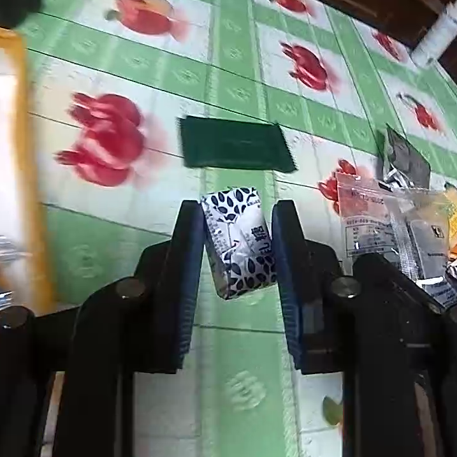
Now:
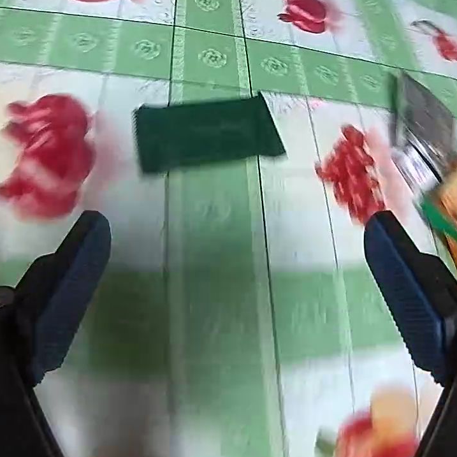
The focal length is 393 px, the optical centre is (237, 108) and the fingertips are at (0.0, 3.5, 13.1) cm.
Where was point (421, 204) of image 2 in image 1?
[401, 224]
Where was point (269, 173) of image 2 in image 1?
[283, 183]
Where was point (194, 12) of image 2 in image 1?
[223, 57]
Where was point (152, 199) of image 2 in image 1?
[190, 185]
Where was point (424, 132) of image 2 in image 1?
[405, 172]
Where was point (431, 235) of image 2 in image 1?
[409, 250]
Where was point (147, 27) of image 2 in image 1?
[187, 61]
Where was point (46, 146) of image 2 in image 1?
[107, 131]
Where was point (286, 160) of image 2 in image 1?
[295, 176]
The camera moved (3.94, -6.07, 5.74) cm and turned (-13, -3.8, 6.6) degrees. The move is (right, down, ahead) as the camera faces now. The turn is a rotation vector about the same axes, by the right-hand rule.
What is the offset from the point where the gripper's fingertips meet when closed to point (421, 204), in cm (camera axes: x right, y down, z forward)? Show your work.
Same point in image 1: (401, 224)
Lens distortion: large, but it mostly cancels out here
Without the rotation = (401, 224) rotated by (13, 3.8, -6.6) degrees = (433, 113)
Shift in y = 113 - 204 = -91 px
Pixels from centre = 113 - 108 = 5 px
Depth = (focal length × move down - pixels from centre × move ahead) / shift = (393 × (-6.07) - 5 × 5.74) / (-91) = (-2385.51 - 28.7) / (-91) = -2414.21 / (-91) = 26.5 cm
Right of the camera ≈ 13.7 cm
Down from the camera ≈ 7.2 cm
From the fingertips = (right, down, depth) - fingertips = (13.7, 7.2, 26.5) - (0.0, 3.5, 13.1) = (13.7, 3.7, 13.4) cm
Between the fingers? no
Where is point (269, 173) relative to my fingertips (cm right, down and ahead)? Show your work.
Same point in image 1: (283, 183)
Lens distortion: small
Without the rotation = (283, 183) rotated by (13, 3.8, -6.6) degrees = (312, 86)
Shift in y = 86 - 173 = -87 px
Pixels from centre = 86 - 108 = -22 px
Depth = (focal length × move down - pixels from centre × move ahead) / shift = (393 × (-6.07) - (-22) × 5.74) / (-87) = (-2385.51 - (-126.28)) / (-87) = -2259.23 / (-87) = 26.0 cm
Right of the camera = (x - centre x) × depth / focal length = (269 - 237) × 26.0 / 393 = 2.1 cm
Down from the camera = (y - centre y) × depth / focal length = (173 - 108) × 26.0 / 393 = 4.3 cm
From the fingertips = (right, down, depth) - fingertips = (2.1, 4.3, 26.0) - (0.0, 3.5, 13.1) = (2.1, 0.8, 12.9) cm
Between the fingers? no
